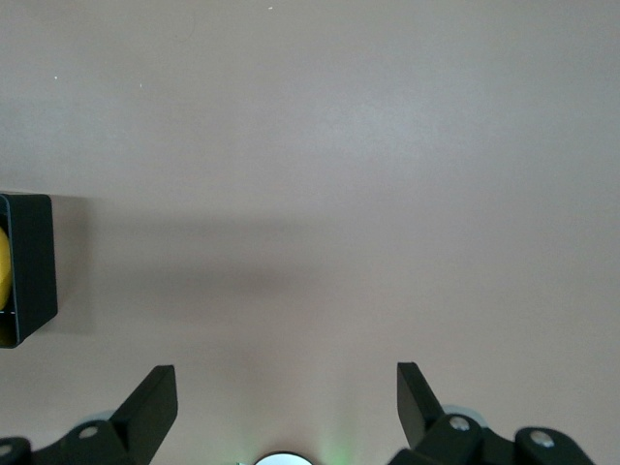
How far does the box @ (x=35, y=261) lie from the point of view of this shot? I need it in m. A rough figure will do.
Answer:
Maybe 0.60 m.
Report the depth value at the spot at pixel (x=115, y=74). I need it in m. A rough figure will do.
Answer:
0.60 m.
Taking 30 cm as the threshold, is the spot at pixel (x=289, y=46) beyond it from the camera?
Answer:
yes
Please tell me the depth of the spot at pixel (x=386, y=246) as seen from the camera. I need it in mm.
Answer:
Roughly 645 mm.
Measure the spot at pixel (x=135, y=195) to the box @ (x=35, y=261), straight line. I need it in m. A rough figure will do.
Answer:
About 0.18 m.
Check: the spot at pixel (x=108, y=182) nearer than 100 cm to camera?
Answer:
yes
